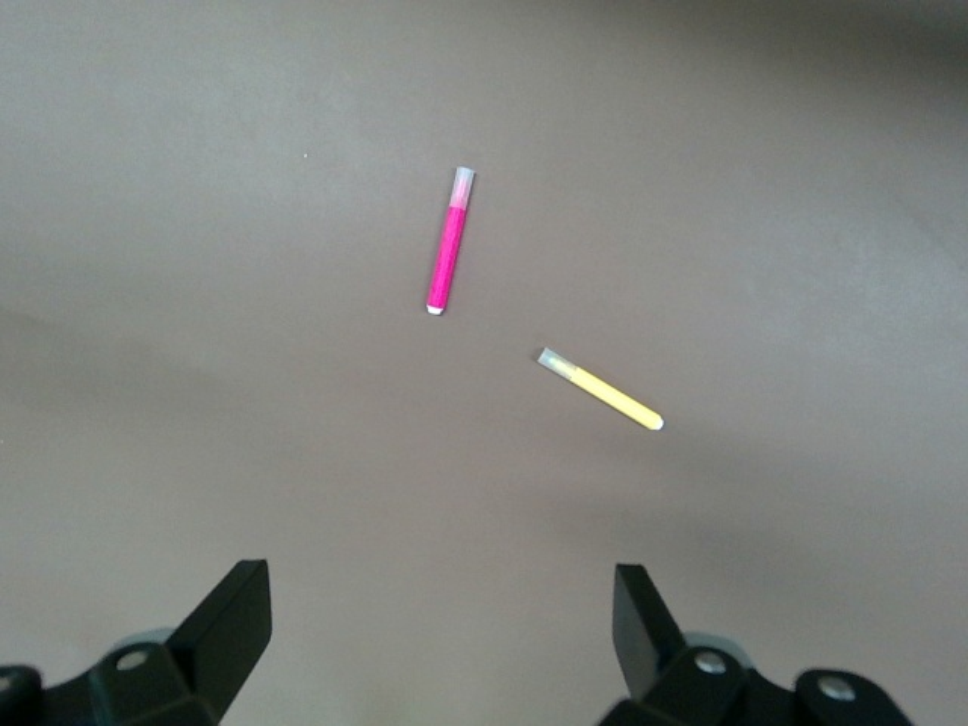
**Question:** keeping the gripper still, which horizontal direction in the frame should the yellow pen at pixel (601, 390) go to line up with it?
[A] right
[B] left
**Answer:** [B]

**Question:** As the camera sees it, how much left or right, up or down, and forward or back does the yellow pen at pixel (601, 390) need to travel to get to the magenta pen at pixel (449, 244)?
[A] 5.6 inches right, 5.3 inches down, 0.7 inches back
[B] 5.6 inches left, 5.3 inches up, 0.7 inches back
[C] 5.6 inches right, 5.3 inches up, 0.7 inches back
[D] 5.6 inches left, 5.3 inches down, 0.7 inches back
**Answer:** [B]

